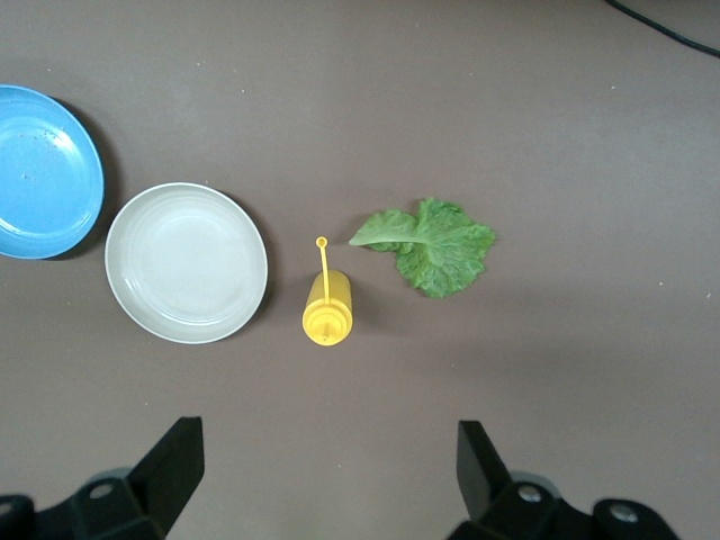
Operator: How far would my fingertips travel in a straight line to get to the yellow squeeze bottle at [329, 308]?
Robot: Distance is 245 millimeters.
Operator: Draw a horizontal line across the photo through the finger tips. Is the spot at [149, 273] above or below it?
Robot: The spot at [149, 273] appears above the finger tips in the photo.
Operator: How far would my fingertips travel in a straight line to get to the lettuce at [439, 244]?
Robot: Distance is 385 millimeters.
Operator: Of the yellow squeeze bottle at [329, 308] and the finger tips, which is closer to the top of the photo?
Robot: The yellow squeeze bottle at [329, 308] is closer to the top edge than the finger tips.
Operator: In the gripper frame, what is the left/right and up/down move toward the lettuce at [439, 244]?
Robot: Go 106 millimeters right and 50 millimeters up.
